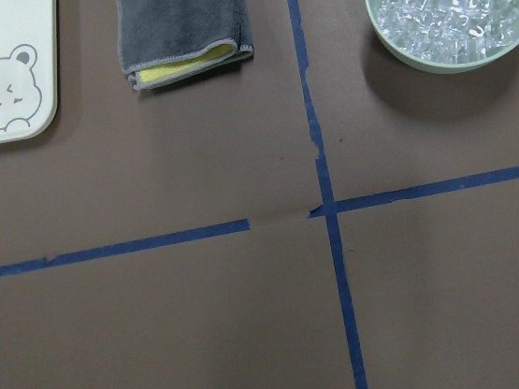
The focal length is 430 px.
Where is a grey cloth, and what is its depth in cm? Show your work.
Pixel: (181, 0)
Edges: (119, 31), (244, 0)
Apparent size = √((244 − 119)² + (31 − 0)²) = 129 px
Real size ≈ 12.4 cm
Depth = focal length × real size ÷ apparent size = 430 × 12.4 ÷ 129 = 41.3 cm
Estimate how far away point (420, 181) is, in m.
0.365
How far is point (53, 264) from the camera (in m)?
0.397
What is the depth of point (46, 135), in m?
0.421
